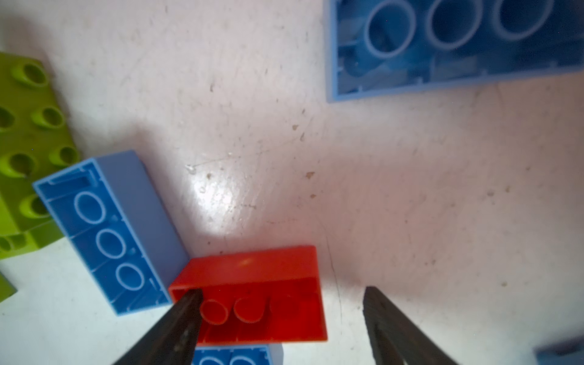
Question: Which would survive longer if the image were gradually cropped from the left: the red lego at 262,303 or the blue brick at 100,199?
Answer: The red lego

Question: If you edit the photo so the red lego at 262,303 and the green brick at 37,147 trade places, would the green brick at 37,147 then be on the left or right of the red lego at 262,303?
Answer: Right

